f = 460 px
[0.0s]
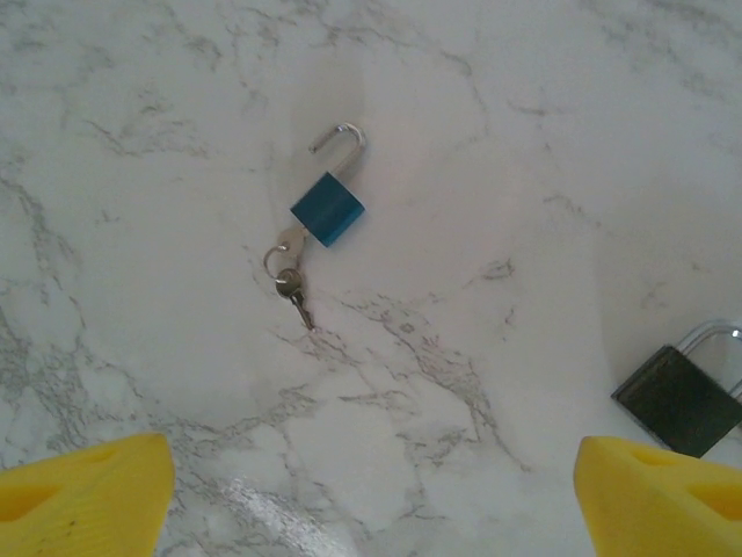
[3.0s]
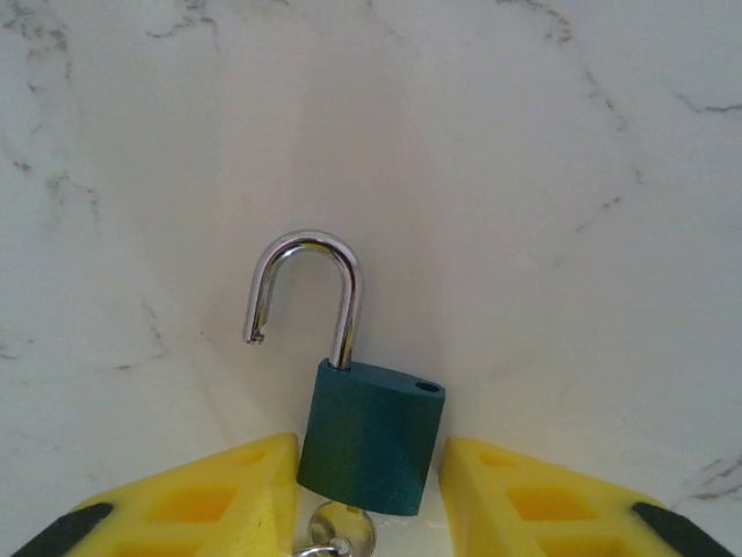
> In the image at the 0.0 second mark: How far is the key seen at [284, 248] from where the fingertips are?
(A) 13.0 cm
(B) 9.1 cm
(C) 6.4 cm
(A) 13.0 cm
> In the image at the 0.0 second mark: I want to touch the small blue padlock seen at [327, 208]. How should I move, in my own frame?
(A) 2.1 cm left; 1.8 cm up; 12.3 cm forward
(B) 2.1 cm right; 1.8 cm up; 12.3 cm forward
(A) 2.1 cm left; 1.8 cm up; 12.3 cm forward
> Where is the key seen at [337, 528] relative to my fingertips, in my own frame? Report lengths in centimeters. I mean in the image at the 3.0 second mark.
0.8 cm left; 1.5 cm down; 0.5 cm back.
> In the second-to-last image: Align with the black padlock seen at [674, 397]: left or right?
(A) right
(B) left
(A) right
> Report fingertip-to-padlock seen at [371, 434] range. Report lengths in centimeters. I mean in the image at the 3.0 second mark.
1.3 cm.
